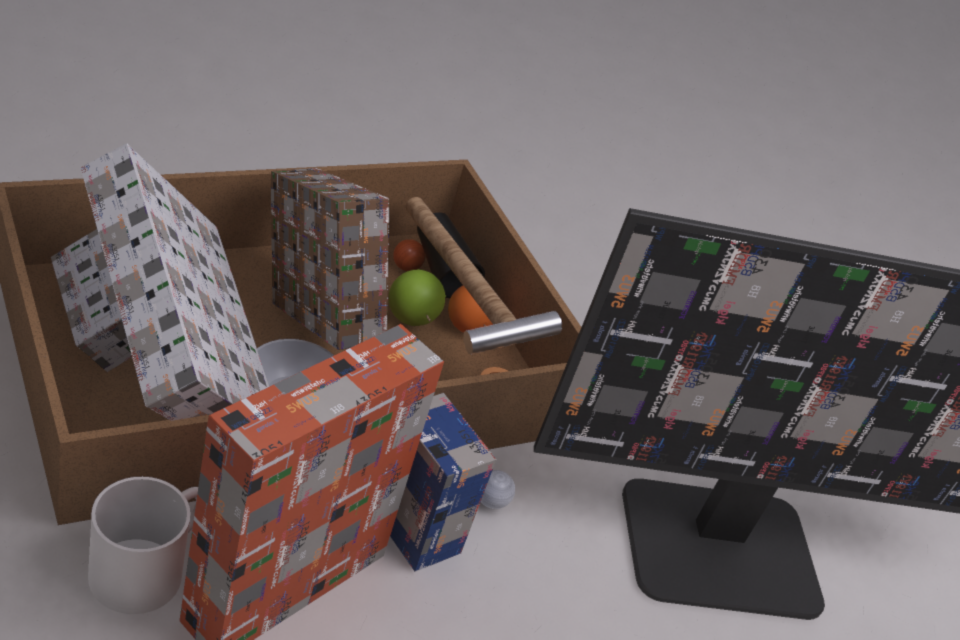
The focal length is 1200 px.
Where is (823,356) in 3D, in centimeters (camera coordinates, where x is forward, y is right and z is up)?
(116.6, 33.4, -3.5)

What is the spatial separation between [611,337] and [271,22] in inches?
44.19

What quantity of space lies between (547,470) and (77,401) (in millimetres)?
529

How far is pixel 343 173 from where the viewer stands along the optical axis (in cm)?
153.8

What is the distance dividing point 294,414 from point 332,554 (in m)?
0.227

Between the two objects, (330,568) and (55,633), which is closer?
(55,633)

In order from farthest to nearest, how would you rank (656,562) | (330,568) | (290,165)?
(290,165)
(656,562)
(330,568)

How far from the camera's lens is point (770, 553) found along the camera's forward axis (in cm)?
136.7

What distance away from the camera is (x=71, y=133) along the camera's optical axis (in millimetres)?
1652

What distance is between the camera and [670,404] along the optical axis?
47.34 inches

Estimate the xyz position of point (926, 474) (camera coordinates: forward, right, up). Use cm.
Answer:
(128.7, 47.9, -16.6)

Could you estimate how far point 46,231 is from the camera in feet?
4.630

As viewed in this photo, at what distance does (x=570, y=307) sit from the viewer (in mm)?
1634

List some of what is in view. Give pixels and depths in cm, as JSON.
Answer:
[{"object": "box", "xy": [442, 488], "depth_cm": 115.4}]

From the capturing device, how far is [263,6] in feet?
6.725

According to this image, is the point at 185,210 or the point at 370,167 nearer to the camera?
the point at 185,210

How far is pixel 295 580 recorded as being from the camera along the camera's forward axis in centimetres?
111.9

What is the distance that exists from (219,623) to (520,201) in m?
0.903
